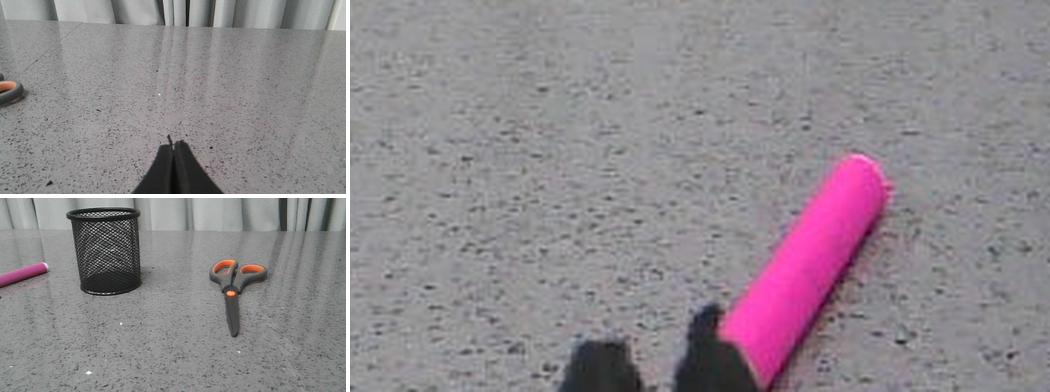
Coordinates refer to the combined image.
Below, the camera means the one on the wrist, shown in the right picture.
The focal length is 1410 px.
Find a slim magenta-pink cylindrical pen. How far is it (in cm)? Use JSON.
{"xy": [801, 273], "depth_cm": 30.7}
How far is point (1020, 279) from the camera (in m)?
0.332
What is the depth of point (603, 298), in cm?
31.7
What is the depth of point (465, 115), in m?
0.407
